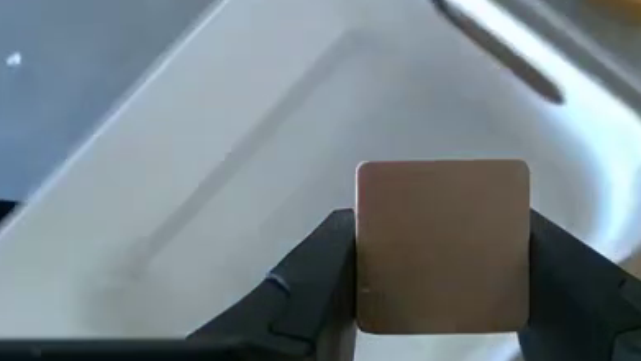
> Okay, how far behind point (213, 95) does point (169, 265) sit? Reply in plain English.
About 4.8 cm further away.
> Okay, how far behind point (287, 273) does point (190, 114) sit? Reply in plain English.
About 12.4 cm further away.
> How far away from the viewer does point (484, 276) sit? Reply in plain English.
I'd say 8.6 cm.
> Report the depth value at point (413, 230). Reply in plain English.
Close to 8.8 cm.
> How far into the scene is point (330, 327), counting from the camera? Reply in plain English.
The depth is 7.6 cm.
